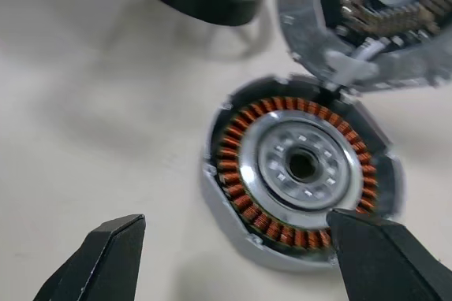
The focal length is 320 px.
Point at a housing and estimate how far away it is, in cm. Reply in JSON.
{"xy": [299, 168], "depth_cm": 14.4}
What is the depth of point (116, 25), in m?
0.18
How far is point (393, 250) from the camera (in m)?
0.07
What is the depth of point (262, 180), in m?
0.14
